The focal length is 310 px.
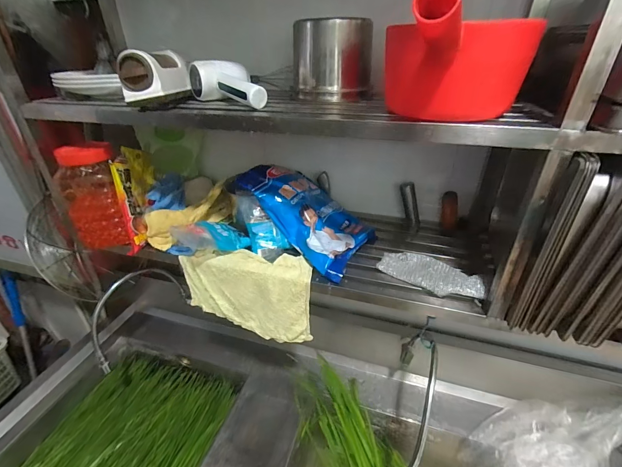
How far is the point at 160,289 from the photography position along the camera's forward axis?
1.229m

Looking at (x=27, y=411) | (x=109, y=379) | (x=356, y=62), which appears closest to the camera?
(x=356, y=62)

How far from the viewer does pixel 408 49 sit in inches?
14.15

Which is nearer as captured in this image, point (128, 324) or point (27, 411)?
point (27, 411)

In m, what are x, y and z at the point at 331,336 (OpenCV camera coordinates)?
(0.066, 0.336, 1.013)

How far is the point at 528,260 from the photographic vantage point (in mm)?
430

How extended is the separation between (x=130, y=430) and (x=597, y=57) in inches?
48.67

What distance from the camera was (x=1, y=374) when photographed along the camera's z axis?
1151mm

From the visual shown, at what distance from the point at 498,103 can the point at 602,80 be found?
0.301ft

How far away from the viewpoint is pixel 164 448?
84.7 centimetres

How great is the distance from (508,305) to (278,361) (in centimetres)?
75.2

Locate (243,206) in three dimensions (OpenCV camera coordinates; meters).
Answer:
(-0.150, -0.060, 0.683)

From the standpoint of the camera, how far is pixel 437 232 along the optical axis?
0.725 meters

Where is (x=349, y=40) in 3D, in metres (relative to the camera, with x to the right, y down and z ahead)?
(0.066, -0.329, 0.533)

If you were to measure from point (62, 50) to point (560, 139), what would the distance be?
3.473ft

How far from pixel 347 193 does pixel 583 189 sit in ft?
2.271

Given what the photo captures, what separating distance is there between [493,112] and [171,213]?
64.1 centimetres

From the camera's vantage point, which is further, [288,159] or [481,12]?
[288,159]

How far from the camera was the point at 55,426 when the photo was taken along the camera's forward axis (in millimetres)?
876

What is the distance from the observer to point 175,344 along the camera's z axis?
42.36 inches

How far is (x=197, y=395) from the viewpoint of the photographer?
98.2 centimetres

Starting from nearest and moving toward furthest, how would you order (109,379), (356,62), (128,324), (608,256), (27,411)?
(608,256) < (356,62) < (27,411) < (109,379) < (128,324)

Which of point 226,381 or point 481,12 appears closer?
point 481,12
